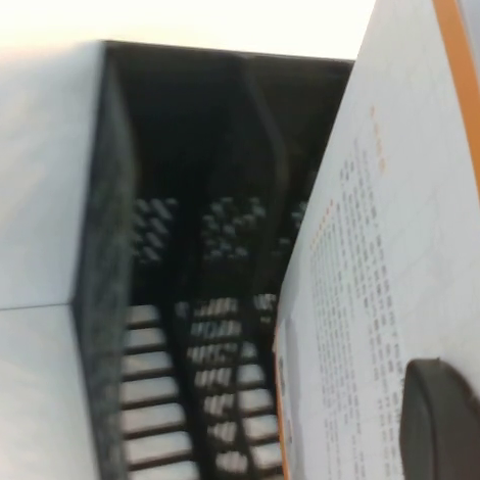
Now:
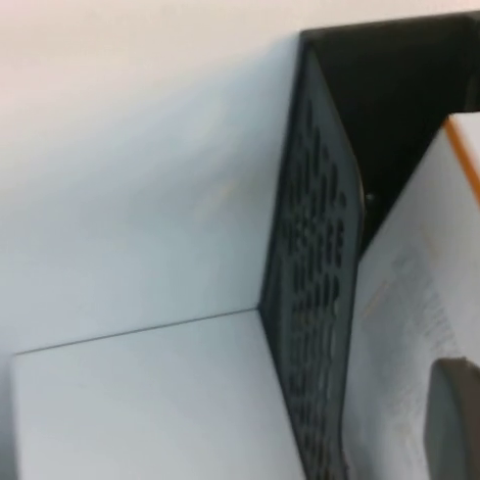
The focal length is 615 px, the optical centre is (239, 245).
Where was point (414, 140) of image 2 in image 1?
[201, 153]
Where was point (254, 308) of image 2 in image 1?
[64, 304]
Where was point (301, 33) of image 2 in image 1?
[104, 42]
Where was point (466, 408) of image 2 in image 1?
on the gripper
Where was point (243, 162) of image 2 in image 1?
[53, 151]
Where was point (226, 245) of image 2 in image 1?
[35, 233]
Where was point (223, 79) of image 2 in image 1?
[35, 69]
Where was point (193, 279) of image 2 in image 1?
[1, 265]
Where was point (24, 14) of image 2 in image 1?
out of view
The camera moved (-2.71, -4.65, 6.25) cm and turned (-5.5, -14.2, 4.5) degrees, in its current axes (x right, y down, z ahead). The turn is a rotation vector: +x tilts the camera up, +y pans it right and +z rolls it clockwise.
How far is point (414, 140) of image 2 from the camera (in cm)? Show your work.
Match in image 1: (201, 153)
Lens distortion: small
With the camera's turn undone = (201, 153) rotated by (5.5, 14.2, -4.5) degrees = (346, 87)
Parallax in x = 346 - 414 = -68 px
Pixels from centre = 346 - 239 = 107 px
Depth = (focal length * move right - pixels from centre * move ahead) / parallax = (615 * (-2.71) - 107 * 6.25) / (-68) = (-1666.65 - 668.75) / (-68) = -2335.4 / (-68) = 34.3 cm
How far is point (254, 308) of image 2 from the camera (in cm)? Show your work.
Match in image 1: (64, 304)
Lens distortion: small
With the camera's turn undone = (64, 304) rotated by (5.5, 14.2, -4.5) degrees = (224, 251)
Parallax in y = 251 - 308 = -57 px
Pixels from centre = 251 - 245 = 6 px
Depth = (focal length * move down - pixels from centre * move ahead) / parallax = (615 * (-4.65) - 6 * 6.25) / (-57) = (-2859.75 - 37.5) / (-57) = -2897.25 / (-57) = 50.8 cm
